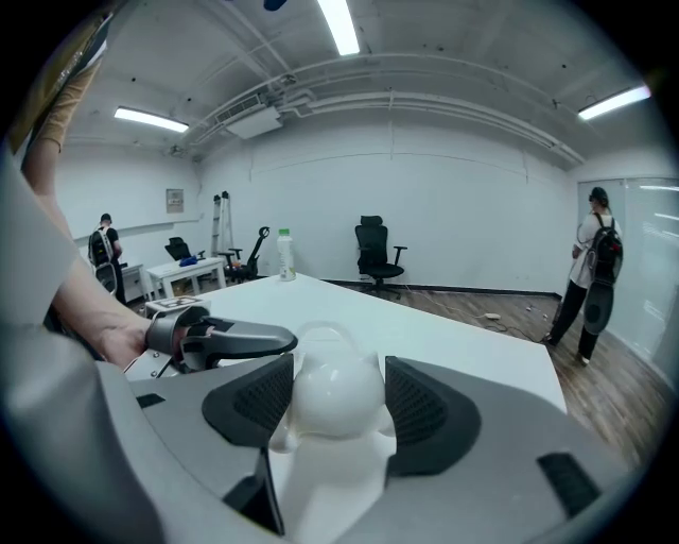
[INFO] nearer of the spot at (198,219) and the spot at (476,210): The spot at (476,210)
[INFO] distance camera to the spot at (388,245): 2.41 metres
[INFO] the spot at (206,321) depth value: 0.13 metres
[INFO] straight-line distance the spot at (388,245) to the spot at (392,160): 1.32 metres
[INFO] range the spot at (198,219) to the spot at (206,321): 4.70 metres
